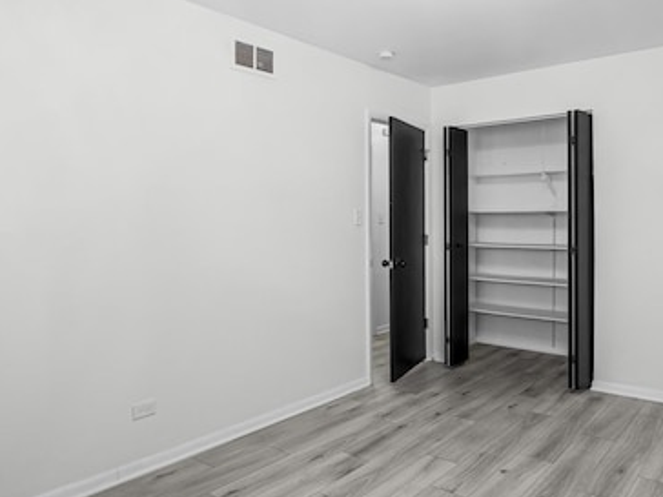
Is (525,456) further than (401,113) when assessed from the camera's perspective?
No

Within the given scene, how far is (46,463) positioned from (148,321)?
0.77 metres

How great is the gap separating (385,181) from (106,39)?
3.87 metres

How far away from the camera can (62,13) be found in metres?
2.71

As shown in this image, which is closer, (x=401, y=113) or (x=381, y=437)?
(x=381, y=437)

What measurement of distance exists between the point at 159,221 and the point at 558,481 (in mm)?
2554

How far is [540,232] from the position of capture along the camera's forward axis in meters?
5.02

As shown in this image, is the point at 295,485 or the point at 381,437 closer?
the point at 295,485

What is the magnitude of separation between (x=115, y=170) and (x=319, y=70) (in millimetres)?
1723

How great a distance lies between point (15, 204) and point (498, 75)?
3811 millimetres

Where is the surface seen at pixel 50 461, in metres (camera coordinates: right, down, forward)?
(-1.31, 0.99, 2.78)

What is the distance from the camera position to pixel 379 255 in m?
6.34

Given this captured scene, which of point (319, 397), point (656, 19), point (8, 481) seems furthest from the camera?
point (319, 397)

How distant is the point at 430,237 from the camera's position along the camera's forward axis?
5.19m

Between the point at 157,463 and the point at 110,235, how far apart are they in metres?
1.28

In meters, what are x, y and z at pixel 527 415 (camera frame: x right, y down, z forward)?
(1.35, 1.14, 3.63)

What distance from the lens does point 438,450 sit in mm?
3187

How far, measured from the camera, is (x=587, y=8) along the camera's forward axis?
9.90 ft

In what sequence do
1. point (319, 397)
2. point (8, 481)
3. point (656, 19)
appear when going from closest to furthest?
1. point (8, 481)
2. point (656, 19)
3. point (319, 397)

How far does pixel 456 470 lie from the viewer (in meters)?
2.94

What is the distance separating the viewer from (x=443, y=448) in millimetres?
3209

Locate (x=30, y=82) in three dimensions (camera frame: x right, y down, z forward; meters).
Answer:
(-1.39, -0.78, 2.63)

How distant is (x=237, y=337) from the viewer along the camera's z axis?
11.6ft
